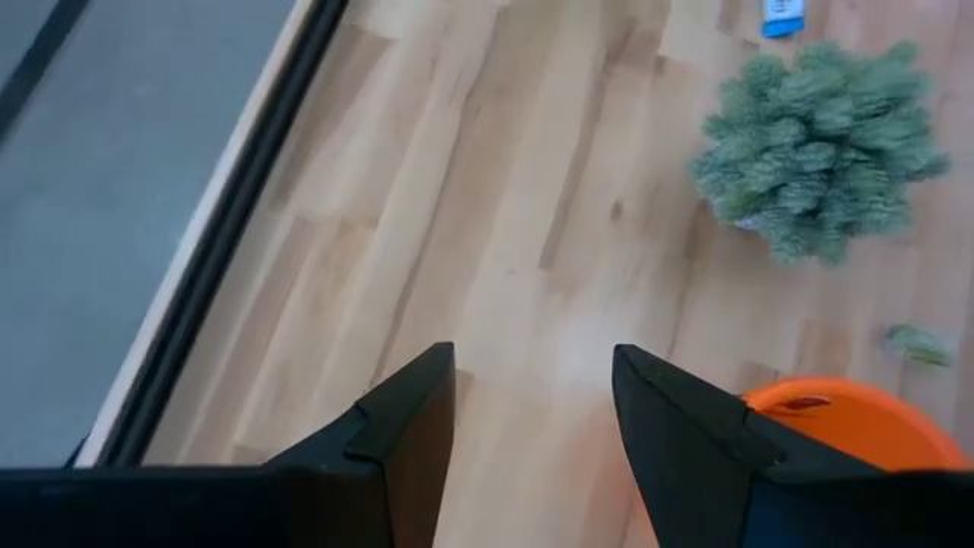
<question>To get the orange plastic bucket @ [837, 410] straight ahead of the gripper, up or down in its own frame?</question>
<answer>Down.</answer>
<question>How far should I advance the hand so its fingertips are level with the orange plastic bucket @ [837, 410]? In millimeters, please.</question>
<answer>141 mm.</answer>
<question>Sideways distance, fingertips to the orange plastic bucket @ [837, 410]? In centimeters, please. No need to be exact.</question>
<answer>19 cm to the right.</answer>
